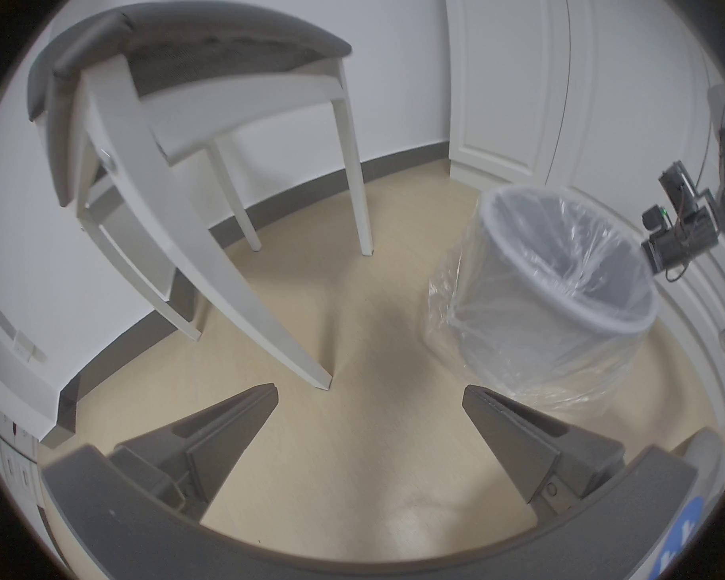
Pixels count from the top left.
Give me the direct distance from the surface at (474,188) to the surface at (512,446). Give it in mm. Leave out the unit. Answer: 891
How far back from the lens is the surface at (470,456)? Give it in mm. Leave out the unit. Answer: 228
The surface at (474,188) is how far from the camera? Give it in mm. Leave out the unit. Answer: 702
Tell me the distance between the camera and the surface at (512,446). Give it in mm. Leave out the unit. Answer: 49
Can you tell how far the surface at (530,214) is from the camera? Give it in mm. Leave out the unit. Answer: 214
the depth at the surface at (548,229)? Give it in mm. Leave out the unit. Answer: 211
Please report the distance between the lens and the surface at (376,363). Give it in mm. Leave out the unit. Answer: 347
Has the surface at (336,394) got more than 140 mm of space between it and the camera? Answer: yep
